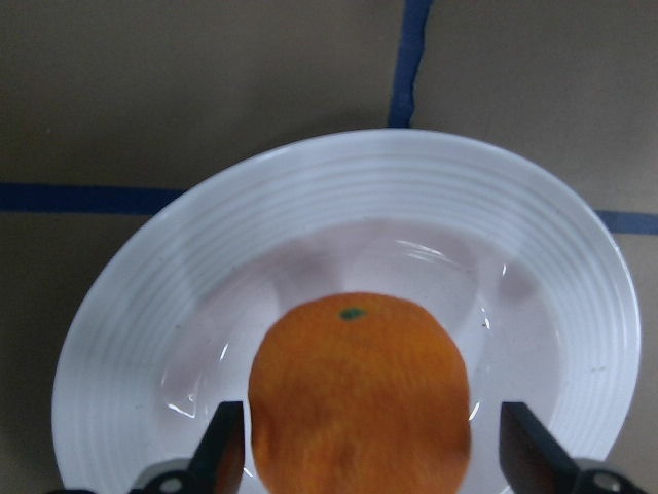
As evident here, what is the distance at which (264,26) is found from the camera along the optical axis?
6.12 inches

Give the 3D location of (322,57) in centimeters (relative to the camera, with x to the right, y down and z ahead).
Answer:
(-0.3, -6.5, 16.2)

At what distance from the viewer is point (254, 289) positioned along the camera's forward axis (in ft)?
0.540

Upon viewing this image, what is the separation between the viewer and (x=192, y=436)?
0.184 meters

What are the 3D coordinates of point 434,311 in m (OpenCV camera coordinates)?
(0.042, 0.025, 0.194)

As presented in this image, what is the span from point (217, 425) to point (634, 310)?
0.515 ft

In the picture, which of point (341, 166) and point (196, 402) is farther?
point (196, 402)

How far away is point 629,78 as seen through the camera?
0.601 feet

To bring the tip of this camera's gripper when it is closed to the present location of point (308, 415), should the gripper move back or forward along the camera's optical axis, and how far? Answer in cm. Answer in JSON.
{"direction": "back", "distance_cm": 2.4}

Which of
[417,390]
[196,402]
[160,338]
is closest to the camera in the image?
[417,390]

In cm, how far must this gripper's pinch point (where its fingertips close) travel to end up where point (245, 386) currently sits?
5.5

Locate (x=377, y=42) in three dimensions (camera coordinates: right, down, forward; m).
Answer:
(0.016, -0.070, 0.163)

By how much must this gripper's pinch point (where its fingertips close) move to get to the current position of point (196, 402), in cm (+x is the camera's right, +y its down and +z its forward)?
(-6.3, 0.1, 2.0)

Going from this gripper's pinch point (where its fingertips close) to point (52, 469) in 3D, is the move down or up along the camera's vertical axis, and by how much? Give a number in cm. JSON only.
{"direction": "down", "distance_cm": 3.6}

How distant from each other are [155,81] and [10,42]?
43 millimetres

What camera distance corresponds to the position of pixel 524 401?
0.208 m

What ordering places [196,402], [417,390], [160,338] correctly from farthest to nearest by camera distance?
[196,402], [160,338], [417,390]

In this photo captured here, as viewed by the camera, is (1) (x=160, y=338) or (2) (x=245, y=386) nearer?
(1) (x=160, y=338)

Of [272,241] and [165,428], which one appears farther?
[165,428]

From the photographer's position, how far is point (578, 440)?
20.9 centimetres

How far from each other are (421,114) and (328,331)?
0.283ft

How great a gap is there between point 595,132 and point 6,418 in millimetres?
260

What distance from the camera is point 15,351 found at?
7.04 inches

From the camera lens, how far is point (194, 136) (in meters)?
0.163

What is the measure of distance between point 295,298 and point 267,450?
0.054 metres

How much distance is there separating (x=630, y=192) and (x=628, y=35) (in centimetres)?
6.3

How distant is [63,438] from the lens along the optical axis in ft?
0.523
